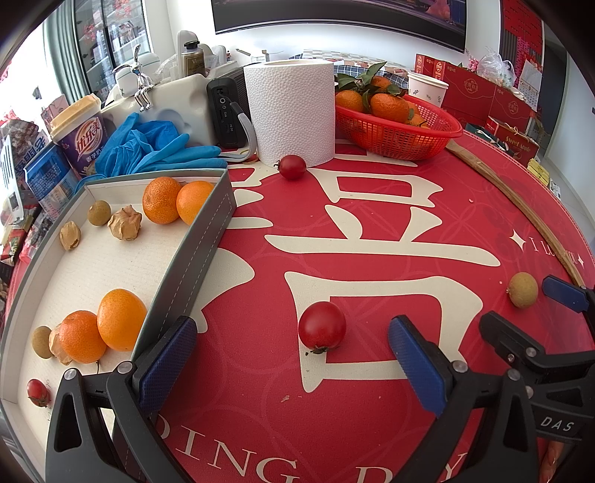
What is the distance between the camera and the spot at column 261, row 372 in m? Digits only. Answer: 0.102
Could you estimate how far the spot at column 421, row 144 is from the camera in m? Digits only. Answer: 0.172
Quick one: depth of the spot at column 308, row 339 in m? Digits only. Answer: 0.096
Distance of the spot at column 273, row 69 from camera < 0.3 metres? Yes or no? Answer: Yes
